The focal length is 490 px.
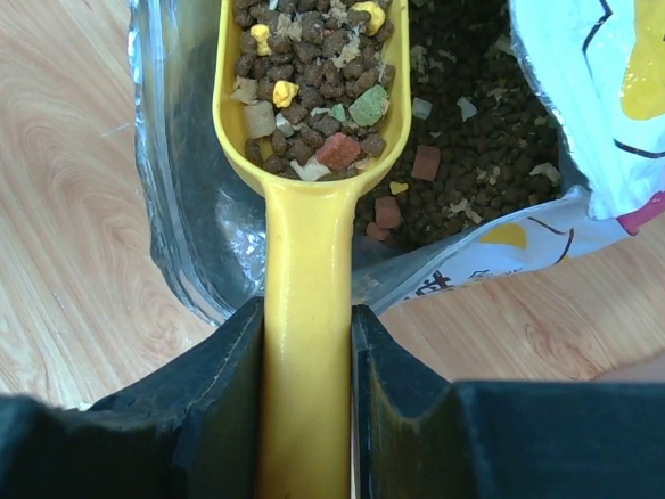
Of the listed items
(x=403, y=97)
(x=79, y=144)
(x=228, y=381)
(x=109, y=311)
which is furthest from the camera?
(x=79, y=144)

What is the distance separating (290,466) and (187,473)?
0.158ft

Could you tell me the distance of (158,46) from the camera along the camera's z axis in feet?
0.510

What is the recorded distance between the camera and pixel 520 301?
33.5 cm

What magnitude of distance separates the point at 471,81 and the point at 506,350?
173 mm

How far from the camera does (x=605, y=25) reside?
0.133m

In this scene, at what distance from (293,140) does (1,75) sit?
13.08 inches

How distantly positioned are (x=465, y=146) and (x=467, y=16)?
0.240 ft

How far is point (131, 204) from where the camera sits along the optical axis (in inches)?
13.45

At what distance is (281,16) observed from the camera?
6.05 inches

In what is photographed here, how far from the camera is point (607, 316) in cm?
33.5

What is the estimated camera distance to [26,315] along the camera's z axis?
0.315 meters

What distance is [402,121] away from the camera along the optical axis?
0.467 ft

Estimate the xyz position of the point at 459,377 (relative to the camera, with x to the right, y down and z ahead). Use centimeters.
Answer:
(8.3, 8.3, 31.8)

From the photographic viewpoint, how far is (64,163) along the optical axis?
349mm

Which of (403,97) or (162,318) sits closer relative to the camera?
(403,97)

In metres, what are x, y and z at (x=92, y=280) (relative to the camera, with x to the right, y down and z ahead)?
(-0.160, 0.021, 0.324)

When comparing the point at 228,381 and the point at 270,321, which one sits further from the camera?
the point at 270,321

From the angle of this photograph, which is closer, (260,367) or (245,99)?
(260,367)

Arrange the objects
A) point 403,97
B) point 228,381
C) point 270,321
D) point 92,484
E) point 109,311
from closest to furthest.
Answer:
point 92,484
point 228,381
point 270,321
point 403,97
point 109,311

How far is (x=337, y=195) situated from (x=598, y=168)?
70 mm

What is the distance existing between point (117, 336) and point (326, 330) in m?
0.243

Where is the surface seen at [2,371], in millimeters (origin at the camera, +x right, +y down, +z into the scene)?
(-208, 77, 303)
